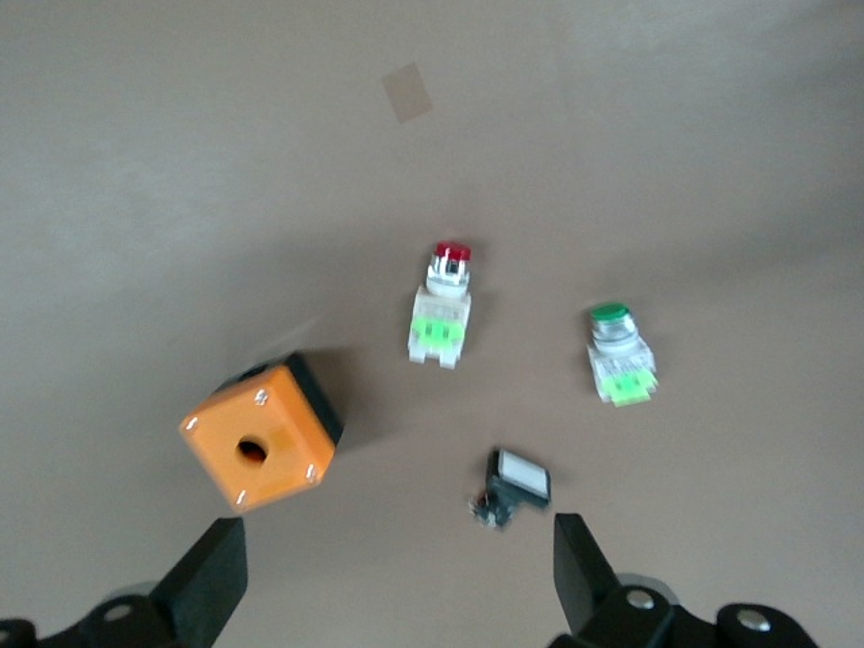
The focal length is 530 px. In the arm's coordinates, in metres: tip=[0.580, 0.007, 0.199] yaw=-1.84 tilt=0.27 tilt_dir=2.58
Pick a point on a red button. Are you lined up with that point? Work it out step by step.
Red button: pixel (442, 304)
Going straight down, the gripper lands at: (443, 321)
Error right in the picture ≈ 0.000 m
Error up in the picture ≈ 0.012 m
Picture right, in the arm's axes = (cos(yaw), sin(yaw)) = (cos(-1.84), sin(-1.84)) = (-0.266, -0.964)
Picture up, in the arm's axes = (-sin(yaw), cos(yaw)) = (0.964, -0.266)
Move = error right × picture right + error up × picture up = 0.000 × (-0.266, -0.964) + 0.012 × (0.964, -0.266) = (0.012, -0.003) m
Target = tip + move = (0.580, 0.007) + (0.012, -0.003) = (0.592, 0.004) m
Length of the move = √(0.012² + (-0.003)²) = 0.012 m
Lined up (within 0.02 m)? 0.012 < 0.02, so yes
